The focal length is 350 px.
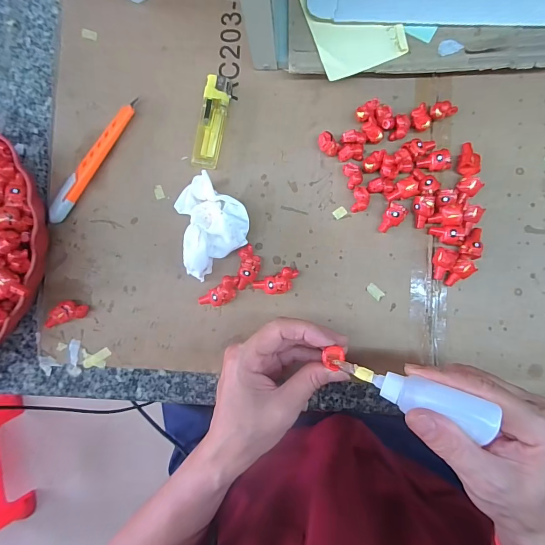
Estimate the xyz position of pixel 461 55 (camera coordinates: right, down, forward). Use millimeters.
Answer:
(153, -176, 283)

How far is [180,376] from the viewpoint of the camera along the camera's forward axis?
12.34 inches

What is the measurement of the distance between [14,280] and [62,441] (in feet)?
3.559

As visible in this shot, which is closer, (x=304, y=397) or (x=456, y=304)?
(x=304, y=397)

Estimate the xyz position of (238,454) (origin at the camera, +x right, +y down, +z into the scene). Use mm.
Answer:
(-24, 126, 242)

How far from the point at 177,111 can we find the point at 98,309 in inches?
7.54

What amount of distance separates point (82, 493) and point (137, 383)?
116.9cm

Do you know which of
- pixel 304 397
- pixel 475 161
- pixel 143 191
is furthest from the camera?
pixel 143 191

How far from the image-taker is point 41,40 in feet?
1.100

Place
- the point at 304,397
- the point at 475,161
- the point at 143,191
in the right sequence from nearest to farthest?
1. the point at 304,397
2. the point at 475,161
3. the point at 143,191

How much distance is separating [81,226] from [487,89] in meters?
0.374

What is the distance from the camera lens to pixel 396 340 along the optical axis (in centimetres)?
29.2

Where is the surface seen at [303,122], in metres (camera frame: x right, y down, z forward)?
(0.027, -0.132, 0.307)

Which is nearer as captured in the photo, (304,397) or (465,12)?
(304,397)

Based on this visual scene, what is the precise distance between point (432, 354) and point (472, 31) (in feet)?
0.870

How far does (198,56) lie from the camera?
31.6 centimetres

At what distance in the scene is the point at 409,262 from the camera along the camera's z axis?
29.2 centimetres

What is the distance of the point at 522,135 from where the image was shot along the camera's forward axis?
0.955 feet

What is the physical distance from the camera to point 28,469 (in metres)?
1.035

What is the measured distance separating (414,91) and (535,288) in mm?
194

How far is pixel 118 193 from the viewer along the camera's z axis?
1.036 feet

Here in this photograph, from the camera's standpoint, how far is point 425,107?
0.285 metres
